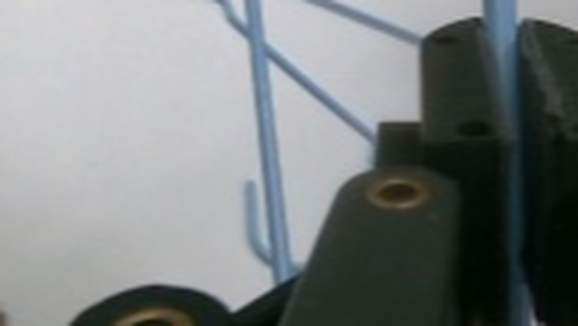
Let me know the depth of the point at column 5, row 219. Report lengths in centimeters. 35.5 centimetres or so.
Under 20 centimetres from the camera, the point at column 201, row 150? No
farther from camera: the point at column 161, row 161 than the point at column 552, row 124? Yes
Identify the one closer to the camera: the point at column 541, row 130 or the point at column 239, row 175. Closer: the point at column 541, row 130
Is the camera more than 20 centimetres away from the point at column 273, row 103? Yes
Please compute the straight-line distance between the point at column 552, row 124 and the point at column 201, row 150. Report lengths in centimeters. I get 31.5 centimetres.
